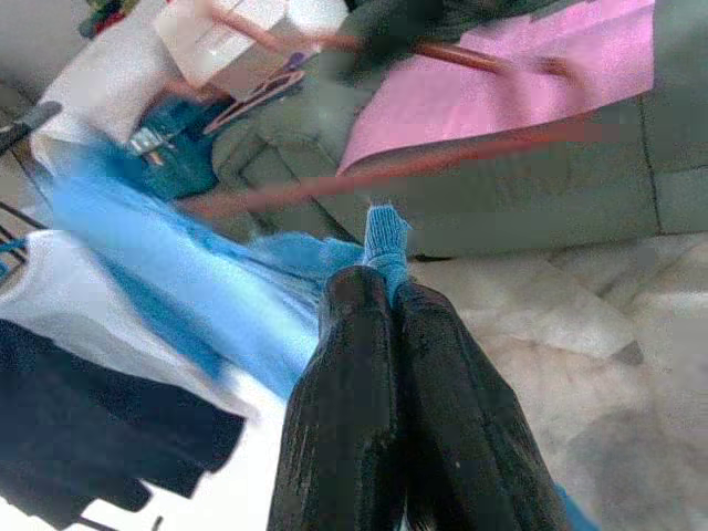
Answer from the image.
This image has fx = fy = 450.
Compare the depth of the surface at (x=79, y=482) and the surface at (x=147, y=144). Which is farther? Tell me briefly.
Looks like the surface at (x=147, y=144).

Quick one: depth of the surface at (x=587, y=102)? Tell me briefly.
65.7cm or so.

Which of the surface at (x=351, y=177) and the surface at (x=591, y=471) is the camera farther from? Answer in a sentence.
The surface at (x=351, y=177) sits farther back.

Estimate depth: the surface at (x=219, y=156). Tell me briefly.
113.8cm.

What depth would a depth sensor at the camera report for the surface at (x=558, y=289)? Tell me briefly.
Looks like 92.8cm.

